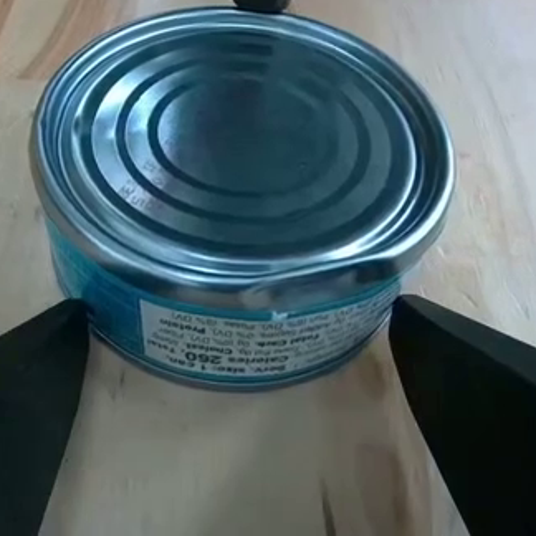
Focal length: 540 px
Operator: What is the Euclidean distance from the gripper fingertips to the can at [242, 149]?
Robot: About 3.5 cm.
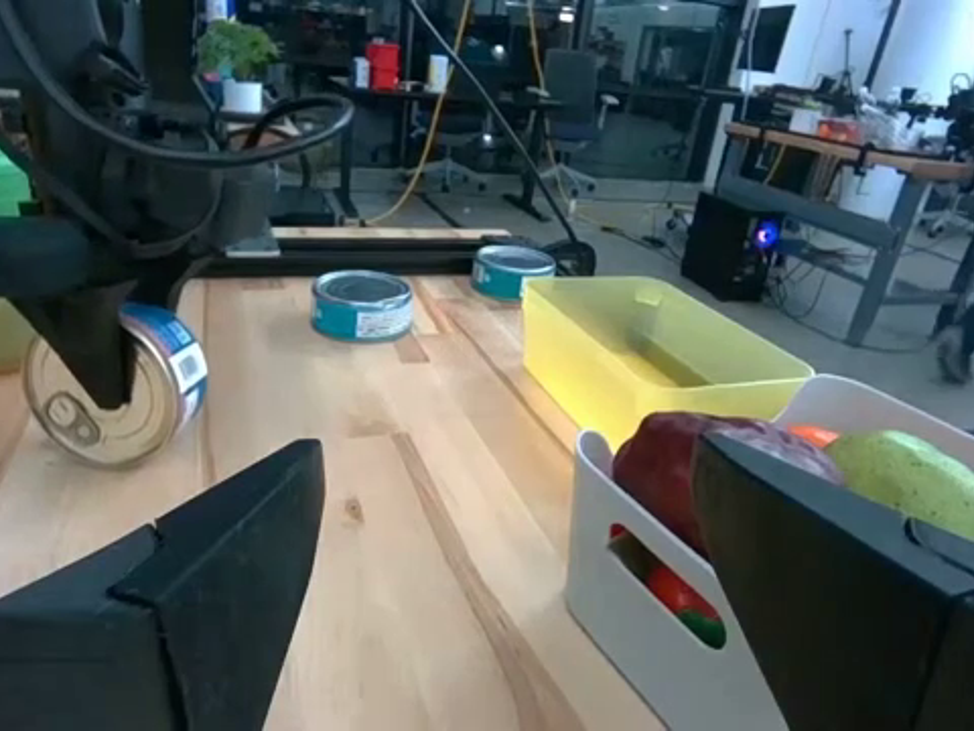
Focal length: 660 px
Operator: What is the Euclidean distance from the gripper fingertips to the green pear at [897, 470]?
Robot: About 19.9 cm.
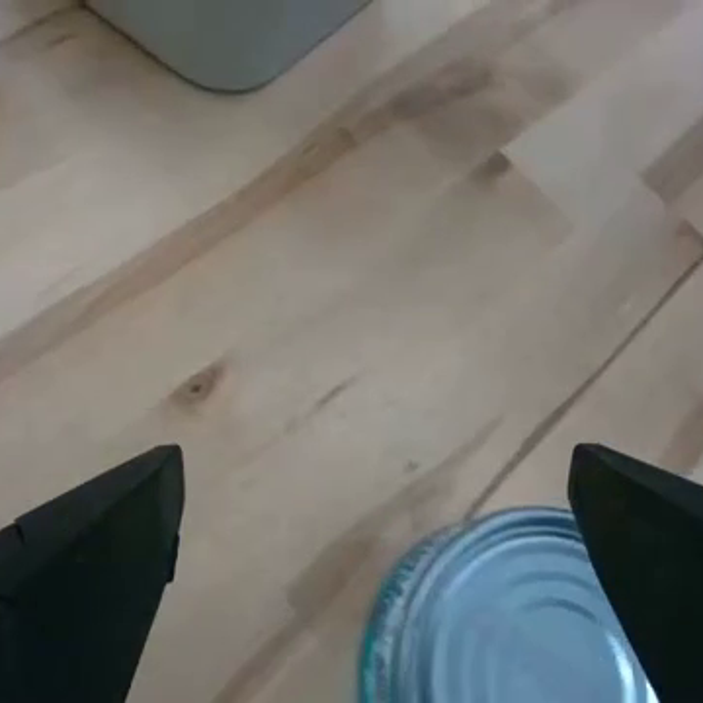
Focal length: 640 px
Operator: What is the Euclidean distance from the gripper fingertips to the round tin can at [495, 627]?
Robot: About 6.7 cm.
